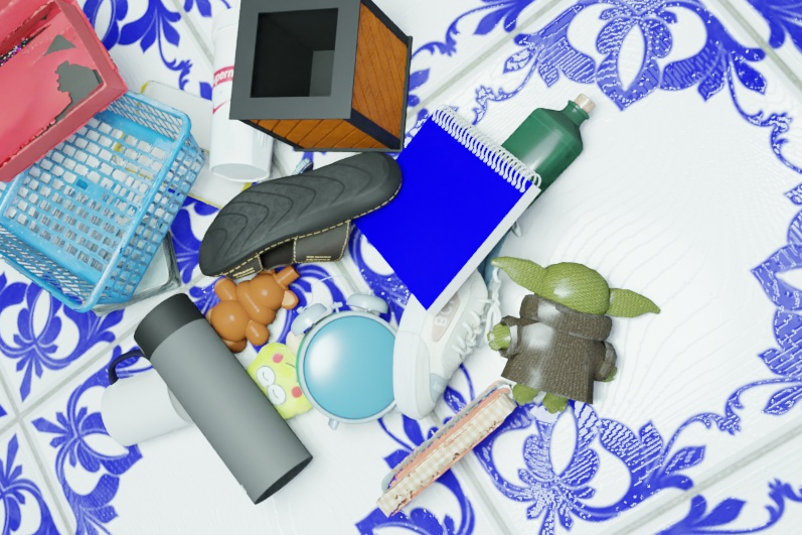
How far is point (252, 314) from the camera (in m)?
1.08
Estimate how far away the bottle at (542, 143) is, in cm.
98.1
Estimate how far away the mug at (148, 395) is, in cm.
112.5
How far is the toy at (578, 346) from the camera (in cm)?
93.6
